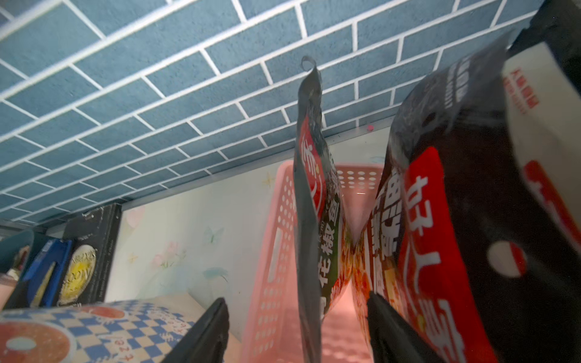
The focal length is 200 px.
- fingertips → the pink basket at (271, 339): 225 mm
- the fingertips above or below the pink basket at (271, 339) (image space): above
